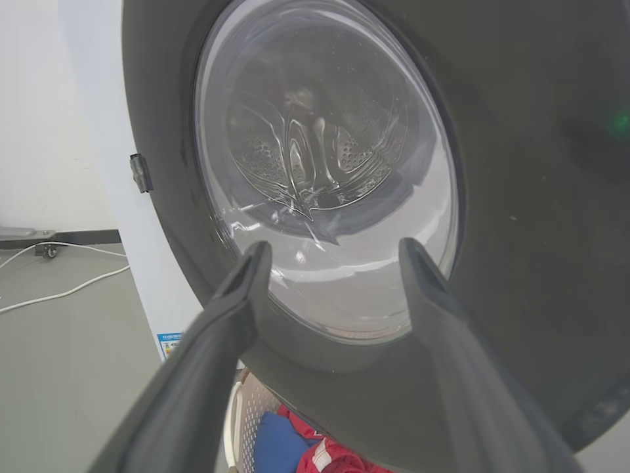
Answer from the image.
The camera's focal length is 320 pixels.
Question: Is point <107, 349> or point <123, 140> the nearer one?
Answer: point <123, 140>

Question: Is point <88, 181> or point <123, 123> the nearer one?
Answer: point <123, 123>

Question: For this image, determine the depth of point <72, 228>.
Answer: 110.2 centimeters

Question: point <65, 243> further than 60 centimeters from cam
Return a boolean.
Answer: true

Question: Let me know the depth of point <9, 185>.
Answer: 100.3 centimeters

